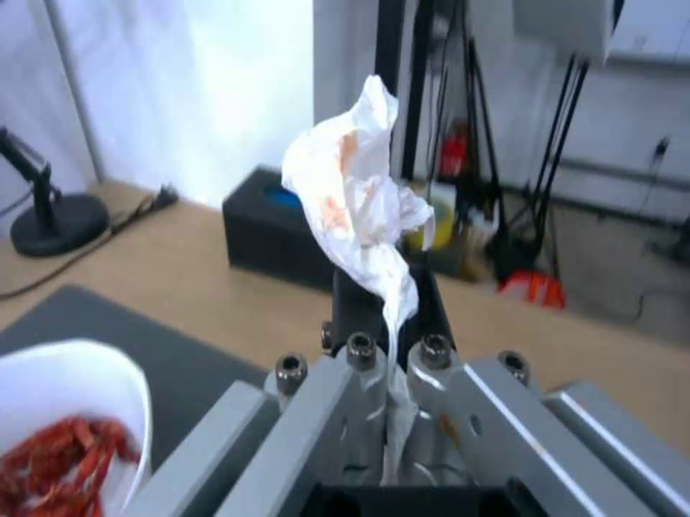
A string stretched from the surface at [540, 78] to the tissue @ [356, 197] would measure 2.7 m.
The distance from the surface at [495, 226] to the surface at [284, 230] is 1.7 m.
The surface at [632, 144] and the tissue @ [356, 197] differ in depth, and the closer of them is the tissue @ [356, 197].
Looking at the surface at [353, 248] and the surface at [495, 226], the one further back is the surface at [495, 226].
The distance from the camera to the surface at [540, 78] is 2.3 m.
